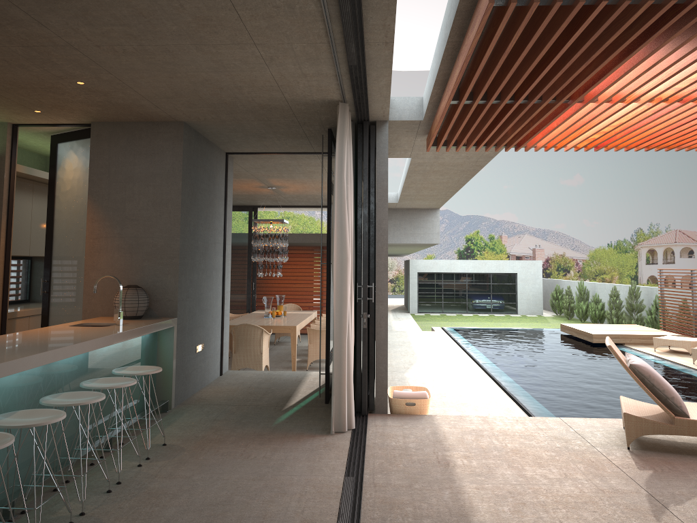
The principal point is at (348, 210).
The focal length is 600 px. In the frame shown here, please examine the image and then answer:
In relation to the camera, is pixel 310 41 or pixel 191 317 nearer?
pixel 310 41

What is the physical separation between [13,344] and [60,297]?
2.86m

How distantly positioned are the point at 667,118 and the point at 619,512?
3.36m

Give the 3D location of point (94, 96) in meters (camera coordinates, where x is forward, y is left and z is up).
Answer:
(5.43, 2.29, 1.03)

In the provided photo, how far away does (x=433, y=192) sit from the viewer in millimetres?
12324

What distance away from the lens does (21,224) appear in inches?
287

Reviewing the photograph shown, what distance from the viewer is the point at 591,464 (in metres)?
4.51

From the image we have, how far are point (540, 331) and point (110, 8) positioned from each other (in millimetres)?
15188

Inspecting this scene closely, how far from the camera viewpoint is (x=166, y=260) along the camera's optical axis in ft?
20.4

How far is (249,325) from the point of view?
9023 millimetres

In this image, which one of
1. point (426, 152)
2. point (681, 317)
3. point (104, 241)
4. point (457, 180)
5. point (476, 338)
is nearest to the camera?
point (104, 241)

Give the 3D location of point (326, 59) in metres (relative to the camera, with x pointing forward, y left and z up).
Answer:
(4.41, 0.16, 1.11)

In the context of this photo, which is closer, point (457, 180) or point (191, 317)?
point (191, 317)

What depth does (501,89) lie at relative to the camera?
4.46 metres

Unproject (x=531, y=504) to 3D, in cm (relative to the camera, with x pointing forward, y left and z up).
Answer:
(374, -114, -182)

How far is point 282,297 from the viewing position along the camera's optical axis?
51.0 m

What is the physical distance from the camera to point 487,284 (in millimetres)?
31178

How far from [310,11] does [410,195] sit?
31.3 ft

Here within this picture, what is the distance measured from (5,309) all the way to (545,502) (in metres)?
5.60

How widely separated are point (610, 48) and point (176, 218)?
4394 millimetres

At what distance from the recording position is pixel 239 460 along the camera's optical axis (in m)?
4.46

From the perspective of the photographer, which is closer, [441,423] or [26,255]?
[441,423]

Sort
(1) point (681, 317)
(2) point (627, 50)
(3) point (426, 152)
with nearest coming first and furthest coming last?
(2) point (627, 50) → (3) point (426, 152) → (1) point (681, 317)
